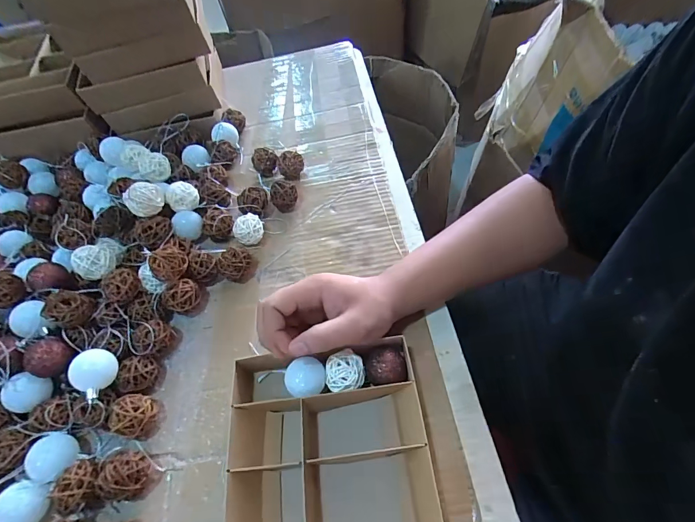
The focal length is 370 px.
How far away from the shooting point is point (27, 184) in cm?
51.8

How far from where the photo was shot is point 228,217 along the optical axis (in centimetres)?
45.9

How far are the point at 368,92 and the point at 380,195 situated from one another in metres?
0.214

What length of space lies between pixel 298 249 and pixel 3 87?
460mm

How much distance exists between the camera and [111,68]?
1.523 feet

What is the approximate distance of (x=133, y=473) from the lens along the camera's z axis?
31.3cm

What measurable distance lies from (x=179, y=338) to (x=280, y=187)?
216 millimetres

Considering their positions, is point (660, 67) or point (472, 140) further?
point (472, 140)

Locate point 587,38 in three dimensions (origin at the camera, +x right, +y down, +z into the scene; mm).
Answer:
(311, -289, 474)

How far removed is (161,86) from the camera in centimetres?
50.5

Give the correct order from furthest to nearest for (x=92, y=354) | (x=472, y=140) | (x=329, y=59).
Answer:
(x=472, y=140) > (x=329, y=59) > (x=92, y=354)

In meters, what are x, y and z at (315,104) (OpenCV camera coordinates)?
(-0.052, -0.256, 0.596)

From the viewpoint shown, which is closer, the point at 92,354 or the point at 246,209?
the point at 92,354

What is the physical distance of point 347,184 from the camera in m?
0.509

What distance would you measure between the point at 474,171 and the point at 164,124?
0.623 metres

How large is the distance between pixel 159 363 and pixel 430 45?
1463mm

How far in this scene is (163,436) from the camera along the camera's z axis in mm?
353

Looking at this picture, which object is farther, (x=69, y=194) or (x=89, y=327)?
(x=69, y=194)

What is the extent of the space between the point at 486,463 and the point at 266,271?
11.87 inches

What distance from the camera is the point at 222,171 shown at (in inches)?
19.94

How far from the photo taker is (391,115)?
1015mm

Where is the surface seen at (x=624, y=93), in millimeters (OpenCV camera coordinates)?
(219, -133, 290)

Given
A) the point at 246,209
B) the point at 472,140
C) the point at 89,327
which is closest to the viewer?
the point at 89,327
